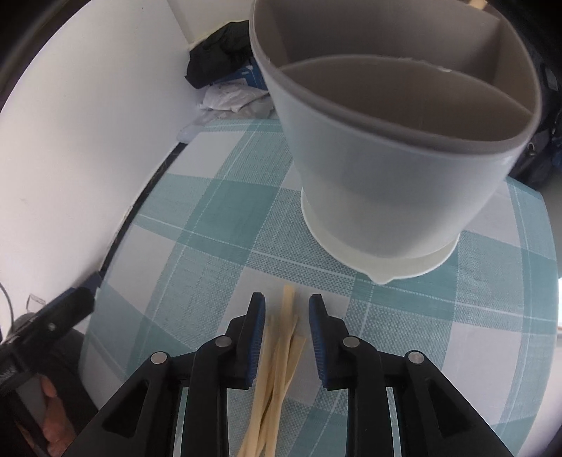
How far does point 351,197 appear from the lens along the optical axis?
0.231ft

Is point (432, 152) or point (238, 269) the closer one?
point (432, 152)

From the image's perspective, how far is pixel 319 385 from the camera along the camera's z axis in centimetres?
10.4

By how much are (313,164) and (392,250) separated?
5.5cm

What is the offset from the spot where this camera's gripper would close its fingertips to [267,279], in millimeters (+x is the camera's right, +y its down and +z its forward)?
(-15, -13, 11)

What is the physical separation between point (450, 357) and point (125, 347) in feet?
0.805

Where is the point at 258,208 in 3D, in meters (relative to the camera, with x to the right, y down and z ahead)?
(-0.023, -0.027, 0.167)

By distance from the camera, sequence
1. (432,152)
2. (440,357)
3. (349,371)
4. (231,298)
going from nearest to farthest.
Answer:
(432,152)
(349,371)
(440,357)
(231,298)

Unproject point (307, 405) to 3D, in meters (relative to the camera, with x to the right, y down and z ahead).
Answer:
(0.011, 0.093, 0.099)

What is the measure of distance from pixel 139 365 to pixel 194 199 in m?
0.157

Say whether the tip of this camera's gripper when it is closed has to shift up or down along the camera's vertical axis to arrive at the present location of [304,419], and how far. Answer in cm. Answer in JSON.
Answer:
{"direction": "down", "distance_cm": 6.5}

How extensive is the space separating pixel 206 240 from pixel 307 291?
90 mm

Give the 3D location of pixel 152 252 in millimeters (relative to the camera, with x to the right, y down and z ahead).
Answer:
(-123, 8, 170)

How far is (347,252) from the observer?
0.116 m

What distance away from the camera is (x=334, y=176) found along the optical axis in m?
0.066

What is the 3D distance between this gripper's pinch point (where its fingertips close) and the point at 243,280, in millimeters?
36

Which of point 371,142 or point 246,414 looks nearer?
point 371,142

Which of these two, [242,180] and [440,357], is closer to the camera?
[440,357]

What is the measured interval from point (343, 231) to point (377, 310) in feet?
0.186

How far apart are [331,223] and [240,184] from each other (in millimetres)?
112

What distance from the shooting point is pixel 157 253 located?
168 mm

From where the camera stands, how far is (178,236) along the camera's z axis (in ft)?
0.561

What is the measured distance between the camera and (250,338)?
81 millimetres

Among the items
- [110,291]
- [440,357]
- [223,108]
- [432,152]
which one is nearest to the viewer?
[432,152]

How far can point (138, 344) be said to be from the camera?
134 millimetres

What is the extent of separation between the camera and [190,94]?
82.3cm

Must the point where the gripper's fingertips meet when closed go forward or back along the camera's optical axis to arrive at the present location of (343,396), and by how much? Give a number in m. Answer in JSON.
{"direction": "back", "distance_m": 0.031}
